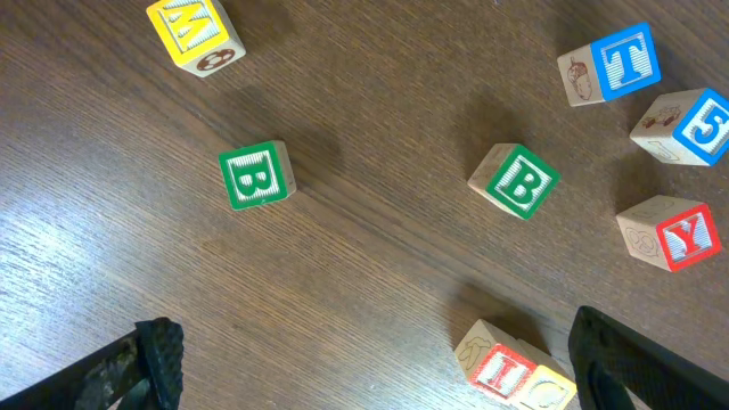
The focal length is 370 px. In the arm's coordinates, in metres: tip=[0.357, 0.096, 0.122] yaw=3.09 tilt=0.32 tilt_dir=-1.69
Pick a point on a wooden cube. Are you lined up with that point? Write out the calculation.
Wooden cube: pixel (666, 226)
Going straight down, the gripper lands at: (358, 231)
Error right in the picture: about 0.168 m
Error up in the picture: about 0.011 m
Picture right, in the arm's axes = (cos(yaw), sin(yaw)) = (cos(3.09), sin(3.09)) = (-0.999, 0.052)
Picture up, in the arm's axes = (-sin(yaw), cos(yaw)) = (-0.052, -0.999)
Move = error right * picture right + error up * picture up = 0.168 * (-0.999, 0.052) + 0.011 * (-0.052, -0.999) = (-0.168, -0.002) m
Target = tip + move = (0.357, 0.096) + (-0.168, -0.002) = (0.189, 0.094) m
Distance to move = sqrt((-0.168)^2 + (-0.002)^2) = 0.168 m
Lined up (within 0.02 m)? 0.168 >= 0.02, so no
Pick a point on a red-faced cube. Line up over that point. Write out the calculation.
Red-faced cube: pixel (497, 366)
Going straight down, the gripper lands at: (358, 231)
Error right in the picture: about 0.080 m
Error up in the picture: about -0.072 m
Picture right, in the arm's axes = (cos(yaw), sin(yaw)) = (cos(3.09), sin(3.09)) = (-0.999, 0.052)
Picture up, in the arm's axes = (-sin(yaw), cos(yaw)) = (-0.052, -0.999)
Move = error right * picture right + error up * picture up = 0.080 * (-0.999, 0.052) + (-0.072) * (-0.052, -0.999) = (-0.076, 0.076) m
Target = tip + move = (0.357, 0.096) + (-0.076, 0.076) = (0.281, 0.172) m
Distance to move = sqrt((-0.076)^2 + 0.076^2) = 0.107 m
Lined up to begin with (within 0.02 m)? 0.107 >= 0.02, so no
